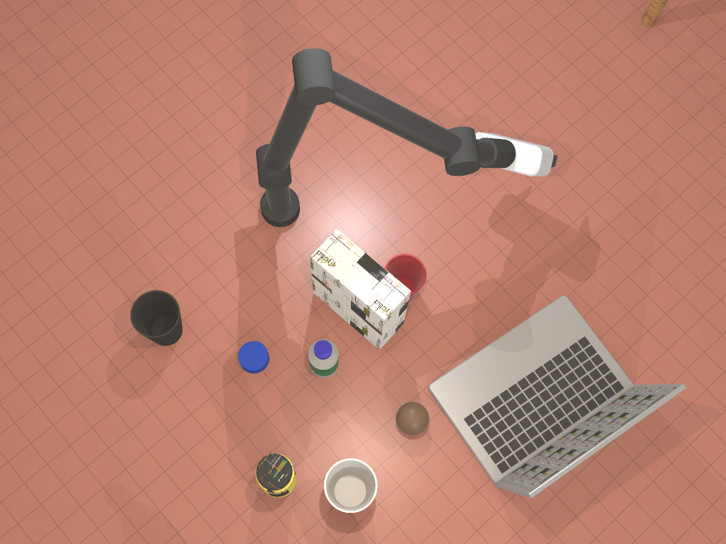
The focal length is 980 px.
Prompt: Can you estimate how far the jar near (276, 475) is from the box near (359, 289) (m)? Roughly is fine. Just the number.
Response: 0.3

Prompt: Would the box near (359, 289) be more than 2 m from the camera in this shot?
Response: no

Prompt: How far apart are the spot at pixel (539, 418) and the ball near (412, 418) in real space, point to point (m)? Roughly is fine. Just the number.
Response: 0.2

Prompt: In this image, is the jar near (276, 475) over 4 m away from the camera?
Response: no

